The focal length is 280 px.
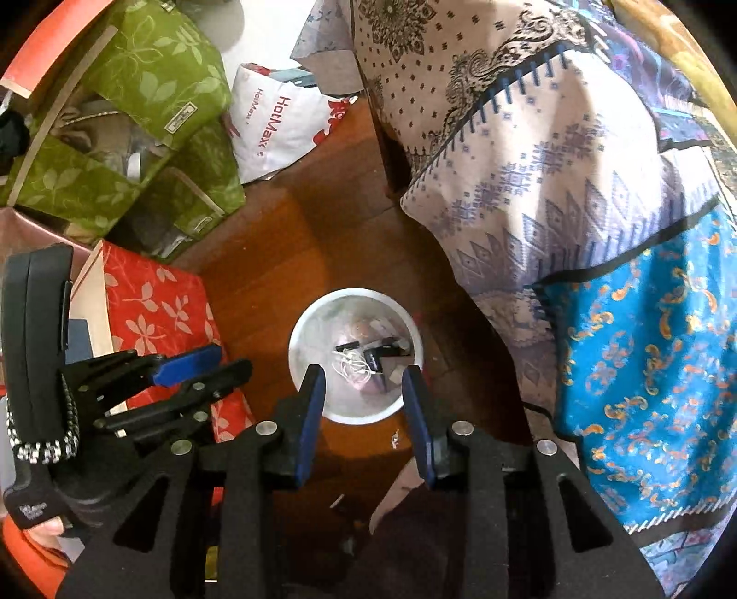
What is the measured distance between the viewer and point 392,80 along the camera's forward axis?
8.03 inches

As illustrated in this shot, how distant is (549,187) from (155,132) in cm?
50.7

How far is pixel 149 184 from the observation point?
0.39m

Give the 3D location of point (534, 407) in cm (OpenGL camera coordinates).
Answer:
(15.4, -9.0, -20.5)

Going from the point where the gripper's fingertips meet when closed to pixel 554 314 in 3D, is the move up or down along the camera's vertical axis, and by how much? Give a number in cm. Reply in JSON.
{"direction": "up", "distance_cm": 3.0}

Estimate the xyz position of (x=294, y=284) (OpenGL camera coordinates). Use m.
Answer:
(-0.145, 0.047, -0.620)

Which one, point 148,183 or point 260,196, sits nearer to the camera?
point 148,183

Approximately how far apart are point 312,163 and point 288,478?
29.19 inches

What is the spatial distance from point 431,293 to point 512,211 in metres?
0.42

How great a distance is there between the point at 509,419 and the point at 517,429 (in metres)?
0.03

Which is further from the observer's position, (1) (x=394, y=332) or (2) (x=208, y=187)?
(2) (x=208, y=187)

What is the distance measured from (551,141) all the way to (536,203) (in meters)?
0.04

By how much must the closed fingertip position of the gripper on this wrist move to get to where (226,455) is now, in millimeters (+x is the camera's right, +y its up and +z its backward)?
(-40, -7, 62)

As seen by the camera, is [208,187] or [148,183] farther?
[208,187]

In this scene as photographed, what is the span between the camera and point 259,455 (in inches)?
2.55

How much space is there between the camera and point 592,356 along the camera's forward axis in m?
0.13

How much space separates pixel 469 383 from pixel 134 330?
24.70 inches

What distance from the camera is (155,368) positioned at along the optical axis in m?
0.14

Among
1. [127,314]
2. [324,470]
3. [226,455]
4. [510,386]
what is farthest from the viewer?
[324,470]

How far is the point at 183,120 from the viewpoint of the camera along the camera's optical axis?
312 millimetres

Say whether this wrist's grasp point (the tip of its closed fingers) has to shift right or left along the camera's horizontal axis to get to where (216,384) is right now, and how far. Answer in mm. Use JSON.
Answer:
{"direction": "left", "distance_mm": 84}

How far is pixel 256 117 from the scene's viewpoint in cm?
53.2

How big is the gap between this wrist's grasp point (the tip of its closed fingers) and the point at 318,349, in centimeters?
34.8

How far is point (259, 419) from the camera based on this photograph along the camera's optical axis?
0.58m

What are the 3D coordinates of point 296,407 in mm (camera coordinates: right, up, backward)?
(-21, -34, -89)

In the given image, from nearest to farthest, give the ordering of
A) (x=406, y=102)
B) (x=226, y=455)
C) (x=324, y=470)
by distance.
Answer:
(x=226, y=455) < (x=406, y=102) < (x=324, y=470)

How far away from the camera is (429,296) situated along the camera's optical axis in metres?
0.56
